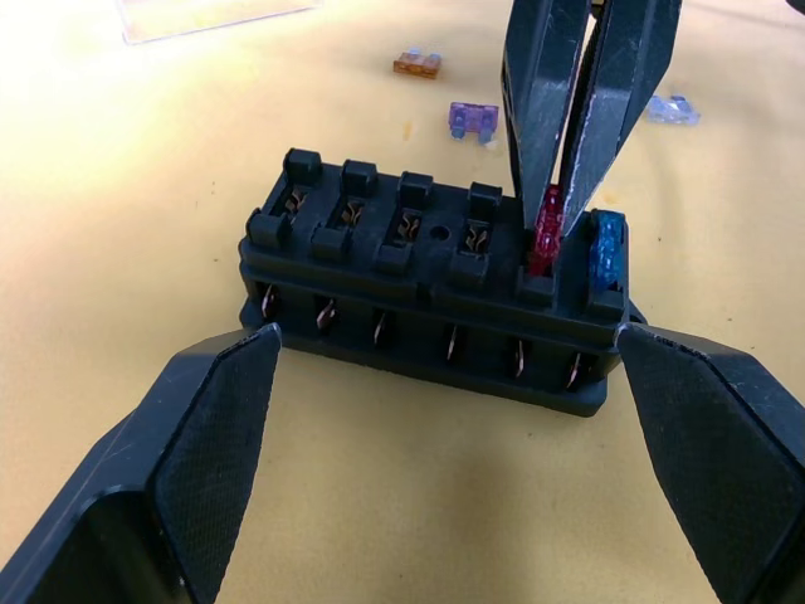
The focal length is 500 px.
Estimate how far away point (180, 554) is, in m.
0.061
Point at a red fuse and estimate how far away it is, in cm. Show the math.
Position in the image: (544, 254)
Endpoints: (540, 275), (555, 185)
Apparent size = √((555 − 540)² + (275 − 185)²) = 91 px
Physical size ≈ 2.2 cm
Distance = focal length × physical size ÷ apparent size = 500 × 2.2 ÷ 91 = 12.1 cm
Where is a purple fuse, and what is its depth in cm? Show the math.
Position in the image: (468, 118)
Endpoints: (450, 121), (497, 125)
Apparent size = √((497 − 450)² + (125 − 121)²) = 47 px
Physical size ≈ 1.9 cm
Distance = focal length × physical size ÷ apparent size = 500 × 1.9 ÷ 47 = 20.2 cm
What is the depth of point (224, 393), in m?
0.073
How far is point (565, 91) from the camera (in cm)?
10.2
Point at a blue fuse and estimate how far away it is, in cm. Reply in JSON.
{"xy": [608, 244], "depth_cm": 11.6}
